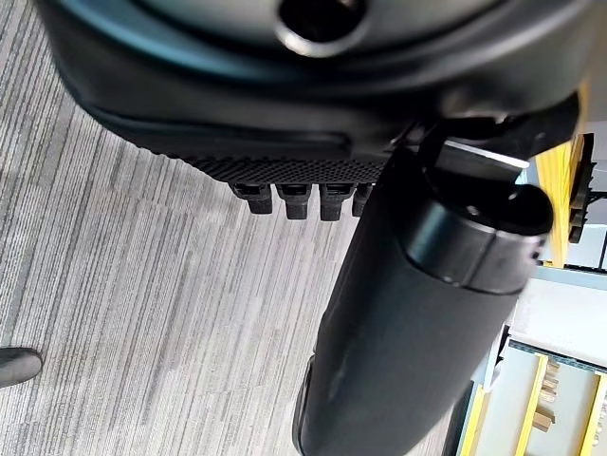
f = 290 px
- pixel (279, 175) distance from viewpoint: 9.8 cm.
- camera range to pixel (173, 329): 71.3 cm.
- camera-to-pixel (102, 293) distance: 58.8 cm.
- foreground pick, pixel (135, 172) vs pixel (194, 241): Pixel (135, 172).
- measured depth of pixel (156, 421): 72.6 cm.
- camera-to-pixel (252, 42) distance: 4.7 cm.
